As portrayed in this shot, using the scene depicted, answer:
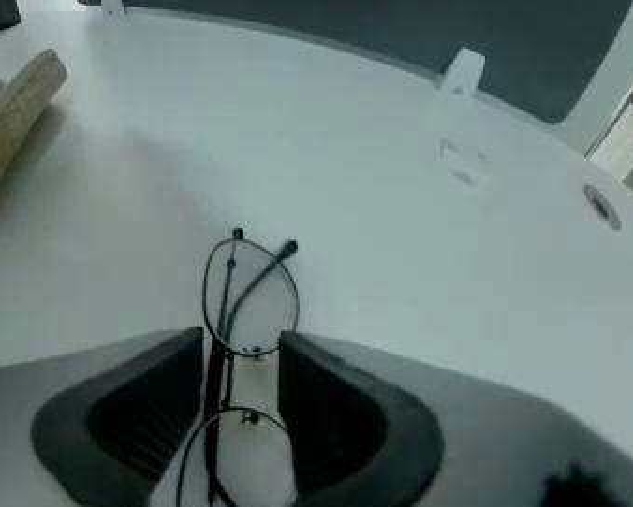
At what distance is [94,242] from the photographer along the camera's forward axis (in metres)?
0.129

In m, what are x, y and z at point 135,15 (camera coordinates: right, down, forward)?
(-0.269, -0.372, 0.281)

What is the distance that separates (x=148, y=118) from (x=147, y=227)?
10.9cm

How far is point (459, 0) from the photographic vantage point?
229 mm

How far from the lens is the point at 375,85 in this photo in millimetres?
281

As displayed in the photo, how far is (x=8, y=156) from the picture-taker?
11.3 cm

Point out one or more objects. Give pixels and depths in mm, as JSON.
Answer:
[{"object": "white table", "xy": [482, 257], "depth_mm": 194}]

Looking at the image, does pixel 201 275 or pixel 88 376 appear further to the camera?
pixel 201 275

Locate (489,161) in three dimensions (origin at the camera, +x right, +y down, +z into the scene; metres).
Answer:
(0.169, -0.079, 0.255)

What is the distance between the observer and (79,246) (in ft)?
0.412

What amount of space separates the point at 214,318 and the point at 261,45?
323mm

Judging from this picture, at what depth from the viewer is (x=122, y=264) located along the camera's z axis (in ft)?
0.426

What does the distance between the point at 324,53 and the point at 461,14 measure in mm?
167

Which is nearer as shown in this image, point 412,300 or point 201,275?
point 201,275

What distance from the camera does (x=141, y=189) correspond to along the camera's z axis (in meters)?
0.153

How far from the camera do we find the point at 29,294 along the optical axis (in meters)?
0.104

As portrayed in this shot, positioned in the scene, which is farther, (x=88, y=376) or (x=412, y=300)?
(x=412, y=300)

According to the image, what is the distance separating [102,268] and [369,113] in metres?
0.252
